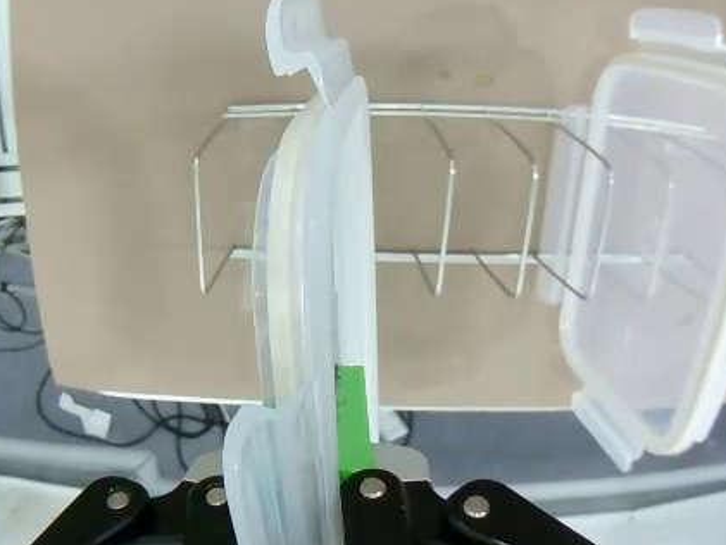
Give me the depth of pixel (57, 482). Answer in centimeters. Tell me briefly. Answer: The estimated depth of pixel (57, 482) from the camera is 146.5 cm.
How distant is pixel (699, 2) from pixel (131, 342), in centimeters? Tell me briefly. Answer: Going straight from pixel (131, 342) to pixel (699, 2) covers 43.3 cm.
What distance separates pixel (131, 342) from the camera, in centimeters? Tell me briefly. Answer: The z-distance from the camera to pixel (131, 342) is 40.5 cm.
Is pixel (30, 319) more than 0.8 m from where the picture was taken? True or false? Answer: true
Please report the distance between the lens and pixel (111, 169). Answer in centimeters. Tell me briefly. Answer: Pixel (111, 169) lies at roughly 35.9 cm from the camera.
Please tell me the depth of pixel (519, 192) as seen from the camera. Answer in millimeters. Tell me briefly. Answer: The distance between the lens and pixel (519, 192) is 373 mm.
